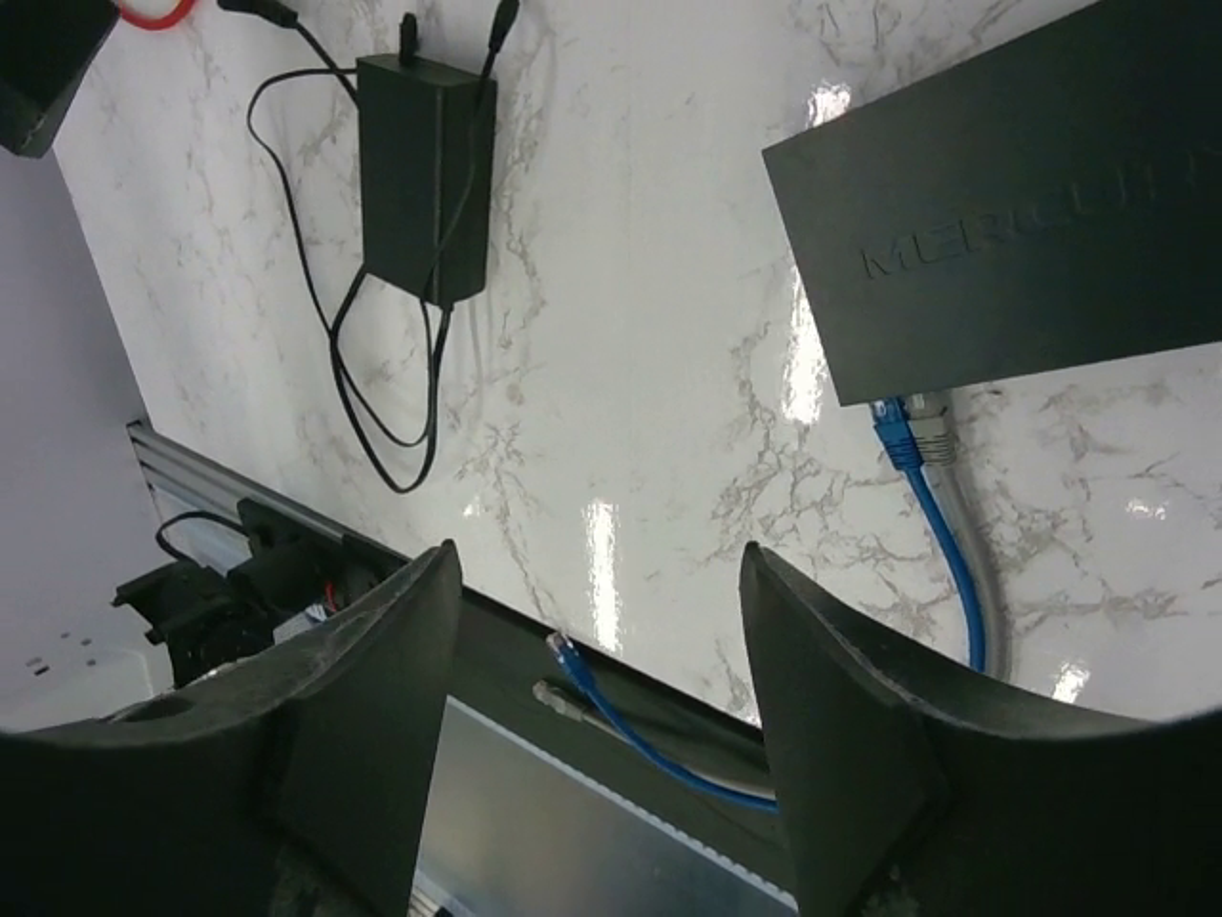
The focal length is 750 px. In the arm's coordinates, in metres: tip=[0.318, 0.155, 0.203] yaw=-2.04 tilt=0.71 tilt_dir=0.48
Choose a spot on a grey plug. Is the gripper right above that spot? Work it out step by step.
Grey plug: at (934, 417)
Spot straight below the gripper: (863, 343)
Offset right in the picture ≈ 0.027 m
Offset up in the picture ≈ -0.027 m
Picture right, in the arm's axes = (cos(yaw), sin(yaw)) = (cos(-2.04), sin(-2.04)) = (-0.452, -0.892)
Picture up, in the arm's axes = (-sin(yaw), cos(yaw)) = (0.892, -0.452)
Move = offset right · picture right + offset up · picture up = 0.027 · (-0.452, -0.892) + (-0.027) · (0.892, -0.452) = (-0.036, -0.012) m
Target = tip + move = (0.318, 0.155) + (-0.036, -0.012) = (0.282, 0.143) m
Length of the move = √((-0.036)² + (-0.012)²) = 0.038 m
Lined up (within 0.02 m)? 0.038 ≥ 0.02, so no
